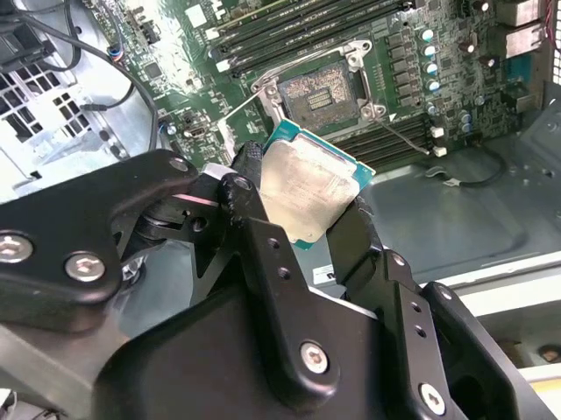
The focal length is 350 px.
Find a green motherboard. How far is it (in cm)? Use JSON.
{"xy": [456, 79], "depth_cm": 28.5}
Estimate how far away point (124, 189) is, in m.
0.083
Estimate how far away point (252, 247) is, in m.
0.083
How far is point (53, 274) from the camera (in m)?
0.057
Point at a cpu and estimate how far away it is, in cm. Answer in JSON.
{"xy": [302, 171], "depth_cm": 13.8}
